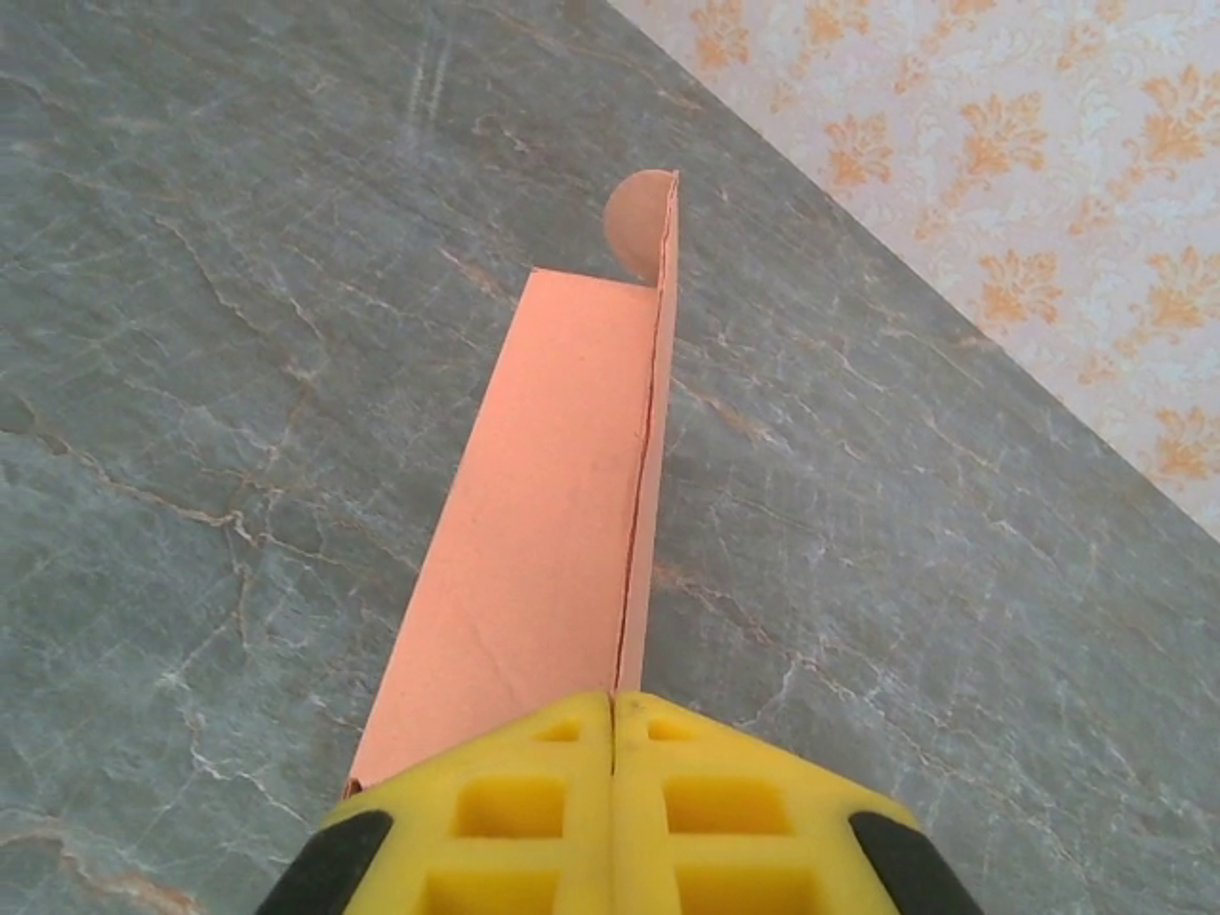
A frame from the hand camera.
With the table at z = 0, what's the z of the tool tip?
145 millimeters

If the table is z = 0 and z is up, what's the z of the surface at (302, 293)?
0 millimeters

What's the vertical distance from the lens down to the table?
234 millimeters

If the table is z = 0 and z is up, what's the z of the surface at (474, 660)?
103 millimeters

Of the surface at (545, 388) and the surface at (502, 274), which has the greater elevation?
the surface at (545, 388)

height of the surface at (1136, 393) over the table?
34 millimeters

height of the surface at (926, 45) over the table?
112 millimeters

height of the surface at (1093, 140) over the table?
125 millimeters

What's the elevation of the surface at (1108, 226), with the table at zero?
95 millimeters

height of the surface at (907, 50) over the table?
103 millimeters

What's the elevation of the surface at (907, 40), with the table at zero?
107 millimeters

